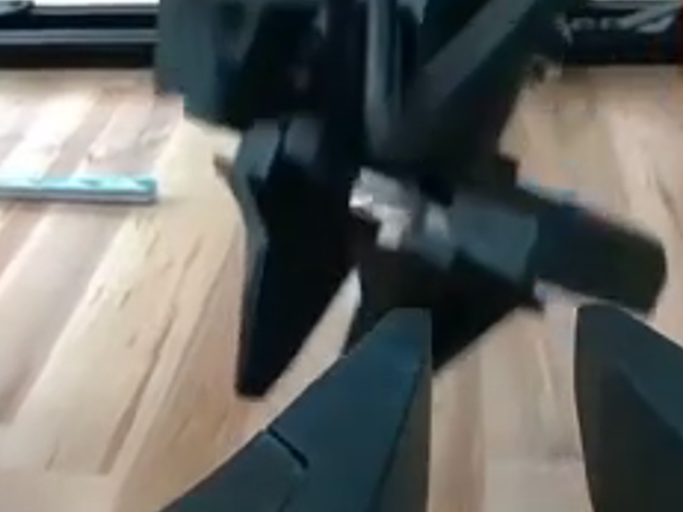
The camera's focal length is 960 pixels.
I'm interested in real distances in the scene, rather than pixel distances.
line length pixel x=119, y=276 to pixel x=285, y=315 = 16.6 cm
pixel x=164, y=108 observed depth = 60.0 cm
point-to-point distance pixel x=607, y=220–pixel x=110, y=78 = 48.9 cm
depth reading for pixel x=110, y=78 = 64.4 cm
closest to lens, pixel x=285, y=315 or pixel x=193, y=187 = pixel x=285, y=315
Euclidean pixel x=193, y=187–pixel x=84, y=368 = 14.4 cm
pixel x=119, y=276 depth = 45.5 cm
